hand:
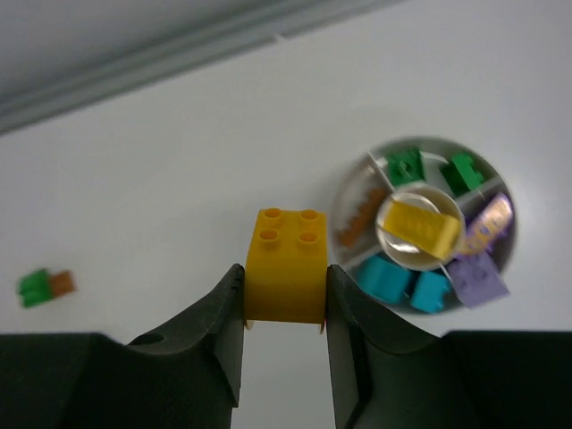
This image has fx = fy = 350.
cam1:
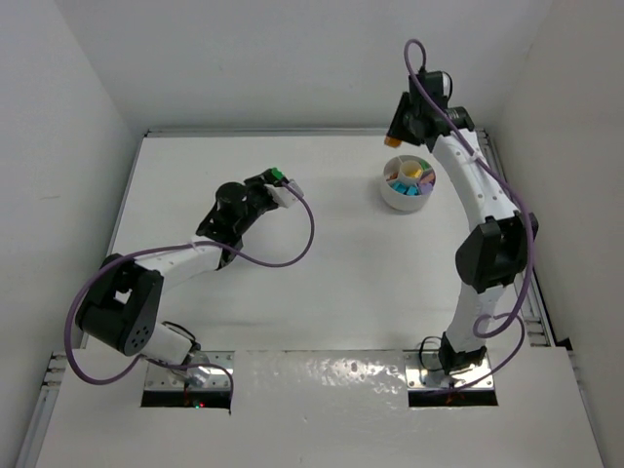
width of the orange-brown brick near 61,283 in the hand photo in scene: 3 centimeters
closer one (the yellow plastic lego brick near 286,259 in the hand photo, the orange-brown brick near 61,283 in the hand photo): The yellow plastic lego brick
